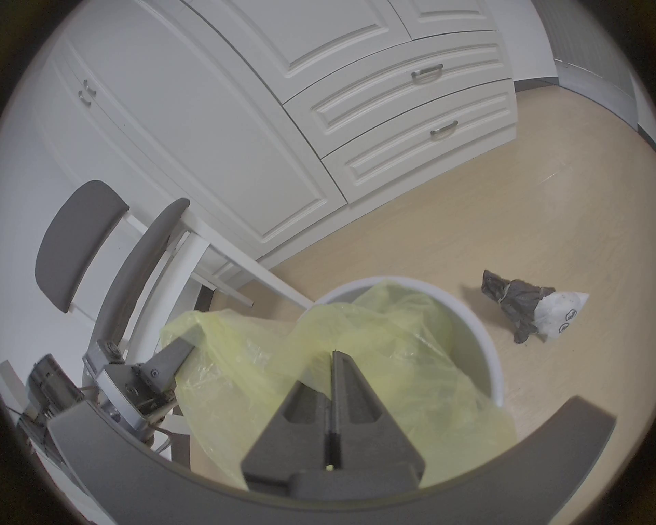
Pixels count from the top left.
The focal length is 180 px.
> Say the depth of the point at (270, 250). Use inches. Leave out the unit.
27.6
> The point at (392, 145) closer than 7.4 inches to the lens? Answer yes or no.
No.
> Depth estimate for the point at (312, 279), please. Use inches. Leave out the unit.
23.8
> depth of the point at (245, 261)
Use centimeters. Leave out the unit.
33.0
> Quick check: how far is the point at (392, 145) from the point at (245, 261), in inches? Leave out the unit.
20.3
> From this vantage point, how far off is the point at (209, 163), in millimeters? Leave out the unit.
418
